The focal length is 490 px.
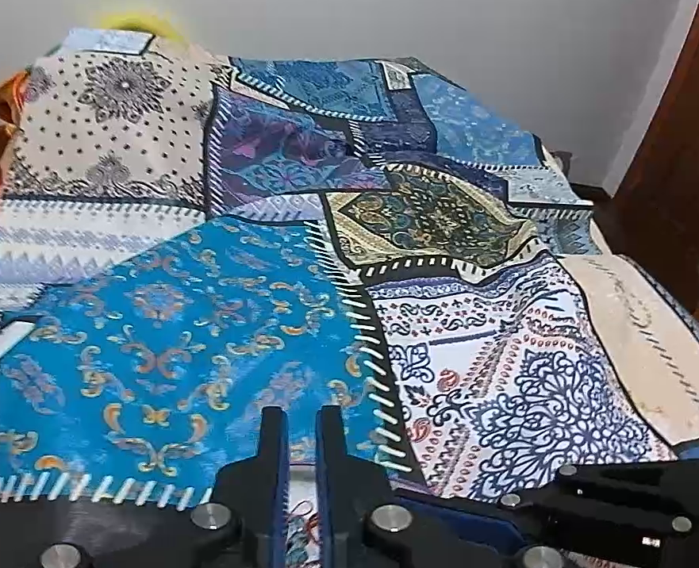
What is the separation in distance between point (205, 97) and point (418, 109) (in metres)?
0.35

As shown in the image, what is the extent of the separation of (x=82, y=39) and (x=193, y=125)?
0.772 feet

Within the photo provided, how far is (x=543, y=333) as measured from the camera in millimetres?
299

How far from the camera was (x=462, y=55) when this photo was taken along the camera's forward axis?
1.51 metres

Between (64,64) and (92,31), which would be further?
(92,31)

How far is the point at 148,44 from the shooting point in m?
0.58

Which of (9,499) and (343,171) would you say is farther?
(343,171)

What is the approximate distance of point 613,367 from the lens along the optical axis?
0.30 metres

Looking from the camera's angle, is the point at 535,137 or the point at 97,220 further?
the point at 535,137

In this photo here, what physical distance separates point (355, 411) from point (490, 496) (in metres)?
0.09

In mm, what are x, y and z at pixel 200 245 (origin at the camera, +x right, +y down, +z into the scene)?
(-108, -29, 344)

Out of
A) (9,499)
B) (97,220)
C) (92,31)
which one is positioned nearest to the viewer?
(9,499)

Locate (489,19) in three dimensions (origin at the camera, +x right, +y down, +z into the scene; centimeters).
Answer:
(48.8, -89.2, 143.2)

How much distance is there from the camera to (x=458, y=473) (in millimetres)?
242

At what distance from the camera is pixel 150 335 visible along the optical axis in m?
0.26

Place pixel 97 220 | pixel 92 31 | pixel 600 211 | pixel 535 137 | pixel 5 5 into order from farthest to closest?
1. pixel 600 211
2. pixel 5 5
3. pixel 535 137
4. pixel 92 31
5. pixel 97 220

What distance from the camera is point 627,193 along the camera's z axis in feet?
6.69

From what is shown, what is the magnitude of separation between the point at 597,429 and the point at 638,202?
2157 millimetres

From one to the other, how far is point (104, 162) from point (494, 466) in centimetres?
44.9

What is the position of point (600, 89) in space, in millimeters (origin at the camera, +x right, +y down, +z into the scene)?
(1077, -824, 1759)

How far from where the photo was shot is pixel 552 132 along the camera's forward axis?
1.86 m

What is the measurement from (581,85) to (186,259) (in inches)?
76.14

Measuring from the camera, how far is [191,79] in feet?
1.77
